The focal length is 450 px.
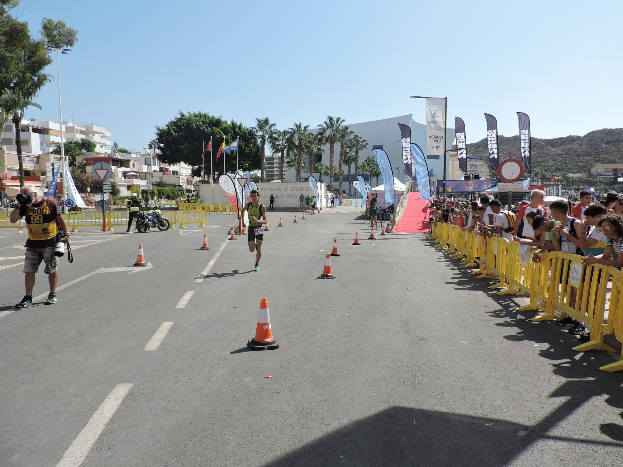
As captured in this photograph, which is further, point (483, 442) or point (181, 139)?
point (181, 139)

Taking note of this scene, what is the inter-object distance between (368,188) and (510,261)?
29.7 m

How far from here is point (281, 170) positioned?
71875 millimetres

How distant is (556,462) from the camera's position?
2.98 metres

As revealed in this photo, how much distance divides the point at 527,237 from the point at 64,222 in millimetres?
8690

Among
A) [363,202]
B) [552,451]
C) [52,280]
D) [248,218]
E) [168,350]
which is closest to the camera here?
[552,451]

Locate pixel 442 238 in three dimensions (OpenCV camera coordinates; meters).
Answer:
(5.23, 0.21, 18.05)

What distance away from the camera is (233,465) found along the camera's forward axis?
2898mm

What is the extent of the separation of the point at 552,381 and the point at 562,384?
10 cm

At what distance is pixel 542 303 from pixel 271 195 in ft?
164

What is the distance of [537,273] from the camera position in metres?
7.18

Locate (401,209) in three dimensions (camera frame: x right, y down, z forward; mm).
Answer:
(6099, -1585, 30406)

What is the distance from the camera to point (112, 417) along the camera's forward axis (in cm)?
356

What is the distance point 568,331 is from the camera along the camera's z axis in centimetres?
612

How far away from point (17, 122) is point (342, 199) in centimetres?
4273

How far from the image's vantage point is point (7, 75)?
3688 cm

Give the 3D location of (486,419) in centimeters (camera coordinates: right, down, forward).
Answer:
(138, 147, 357)

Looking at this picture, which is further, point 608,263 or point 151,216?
point 151,216

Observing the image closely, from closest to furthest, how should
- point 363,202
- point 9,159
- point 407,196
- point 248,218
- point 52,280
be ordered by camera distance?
point 52,280
point 248,218
point 407,196
point 363,202
point 9,159

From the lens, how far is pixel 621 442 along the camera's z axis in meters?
3.25

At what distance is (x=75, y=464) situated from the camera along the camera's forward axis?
2920mm

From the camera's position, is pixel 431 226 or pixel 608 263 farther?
pixel 431 226

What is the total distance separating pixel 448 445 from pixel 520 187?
1013 centimetres
